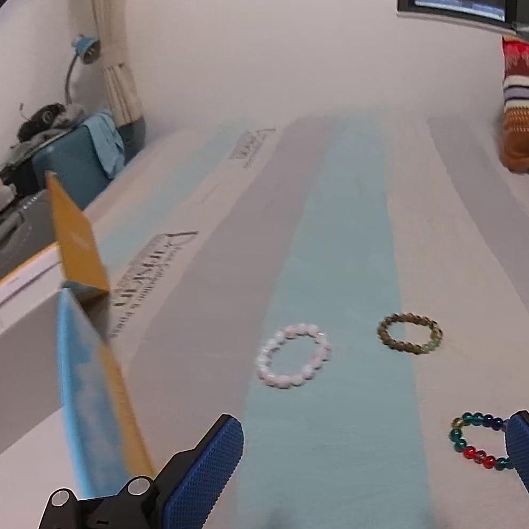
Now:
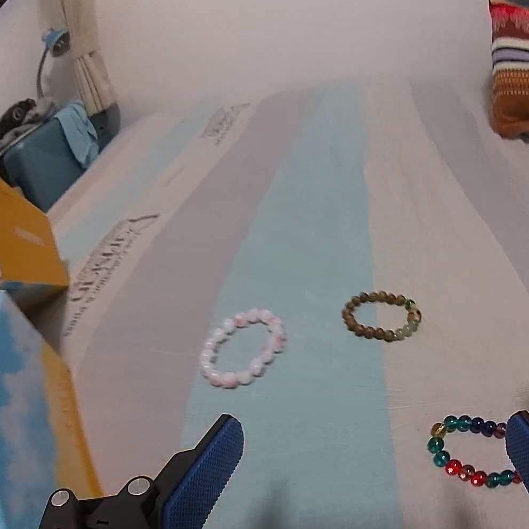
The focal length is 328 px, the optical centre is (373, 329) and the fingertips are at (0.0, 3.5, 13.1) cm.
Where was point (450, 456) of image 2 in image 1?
[467, 443]
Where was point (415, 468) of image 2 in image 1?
[439, 453]
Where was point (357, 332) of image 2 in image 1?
[391, 346]
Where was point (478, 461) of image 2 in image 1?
[489, 448]
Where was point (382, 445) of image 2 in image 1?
[414, 436]
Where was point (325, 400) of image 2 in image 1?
[366, 399]
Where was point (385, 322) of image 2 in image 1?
[413, 338]
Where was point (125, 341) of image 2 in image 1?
[178, 345]
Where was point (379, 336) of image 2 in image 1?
[409, 350]
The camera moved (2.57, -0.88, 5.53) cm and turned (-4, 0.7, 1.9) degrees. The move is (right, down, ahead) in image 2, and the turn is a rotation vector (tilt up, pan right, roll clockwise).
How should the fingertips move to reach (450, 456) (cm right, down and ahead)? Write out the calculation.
Match in image 1: (467, 443)
Lens distortion: large, but it has little effect on this depth
With the camera's turn undone = (467, 443) rotated by (4, -0.7, -1.9) degrees = (464, 415)
Parallax in y = 415 − 456 = -41 px
Pixels from centre = 415 − 329 = 86 px
Depth = (focal length × move down − pixels from centre × move ahead) ÷ parallax = (328 × (-0.88) − 86 × 5.53) ÷ (-41) = (-288.64 − 475.58) ÷ (-41) = -764.22 ÷ (-41) = 18.6 cm
Right of the camera ≈ 4.7 cm
Down from the camera ≈ 7.8 cm
From the fingertips = (right, down, depth) − fingertips = (4.7, 7.8, 18.6) − (0.0, 3.5, 13.1) = (4.7, 4.3, 5.5) cm
Between the fingers? no
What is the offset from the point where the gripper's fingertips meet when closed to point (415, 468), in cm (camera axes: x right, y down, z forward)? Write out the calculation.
Match in image 1: (439, 453)
Lens distortion: small
With the camera's turn undone = (439, 453) rotated by (4, -0.7, -1.9) degrees = (437, 425)
Parallax in y = 425 − 468 = -43 px
Pixels from centre = 425 − 329 = 96 px
Depth = (focal length × move down − pixels from centre × move ahead) ÷ parallax = (328 × (-0.88) − 96 × 5.53) ÷ (-43) = (-288.64 − 530.88) ÷ (-43) = -819.52 ÷ (-43) = 19.1 cm
Right of the camera ≈ 2.7 cm
Down from the camera ≈ 8.6 cm
From the fingertips = (right, down, depth) − fingertips = (2.7, 8.6, 19.1) − (0.0, 3.5, 13.1) = (2.7, 5.1, 6.0) cm
Between the fingers? no
